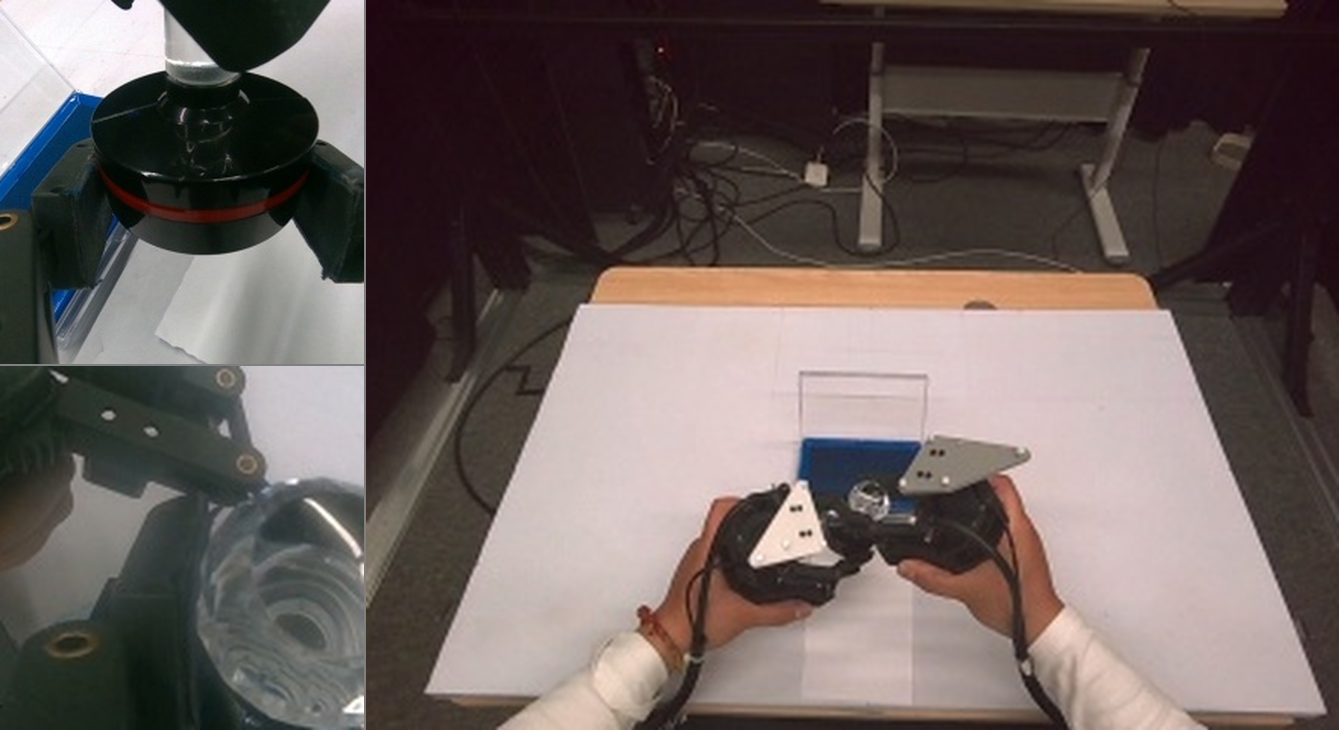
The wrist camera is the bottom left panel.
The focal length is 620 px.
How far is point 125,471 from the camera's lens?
155 millimetres

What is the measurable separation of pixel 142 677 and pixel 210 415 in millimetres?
89

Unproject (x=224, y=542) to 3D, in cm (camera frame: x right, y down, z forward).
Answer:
(0.7, -0.1, 9.3)

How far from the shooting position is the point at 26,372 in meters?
0.126

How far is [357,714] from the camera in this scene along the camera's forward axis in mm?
81

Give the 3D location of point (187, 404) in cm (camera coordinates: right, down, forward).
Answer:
(0.2, -3.5, 15.0)

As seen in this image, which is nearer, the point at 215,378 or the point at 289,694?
the point at 289,694

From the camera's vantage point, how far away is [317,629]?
0.285 ft

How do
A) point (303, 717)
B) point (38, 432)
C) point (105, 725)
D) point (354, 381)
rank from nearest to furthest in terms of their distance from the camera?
point (105, 725), point (303, 717), point (38, 432), point (354, 381)

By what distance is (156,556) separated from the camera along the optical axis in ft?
0.287

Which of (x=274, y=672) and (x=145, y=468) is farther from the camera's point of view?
(x=145, y=468)

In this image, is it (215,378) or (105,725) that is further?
(215,378)

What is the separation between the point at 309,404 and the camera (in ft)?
1.056

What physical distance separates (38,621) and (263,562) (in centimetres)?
17.3

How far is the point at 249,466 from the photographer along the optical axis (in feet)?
0.468

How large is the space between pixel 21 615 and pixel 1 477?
11.5 centimetres

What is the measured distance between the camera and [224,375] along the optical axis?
145mm

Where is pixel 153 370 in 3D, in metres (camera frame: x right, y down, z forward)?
(-0.006, -0.041, 0.141)

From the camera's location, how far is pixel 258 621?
0.086 meters

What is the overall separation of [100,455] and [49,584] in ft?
0.400

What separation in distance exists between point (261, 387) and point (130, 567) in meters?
0.270

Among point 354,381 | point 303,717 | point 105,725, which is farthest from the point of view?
point 354,381

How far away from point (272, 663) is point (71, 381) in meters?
0.082
